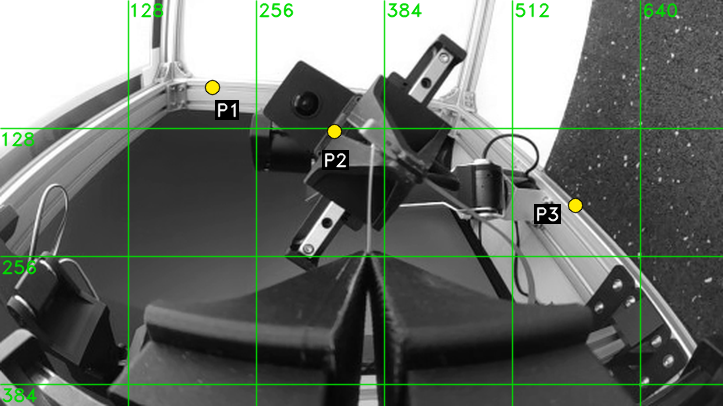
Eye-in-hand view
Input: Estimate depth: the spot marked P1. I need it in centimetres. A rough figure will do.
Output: 66
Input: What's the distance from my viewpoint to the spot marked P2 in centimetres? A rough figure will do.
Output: 19
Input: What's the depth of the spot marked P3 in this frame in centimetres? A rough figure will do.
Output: 38
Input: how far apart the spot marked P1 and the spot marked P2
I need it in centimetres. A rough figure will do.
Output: 62
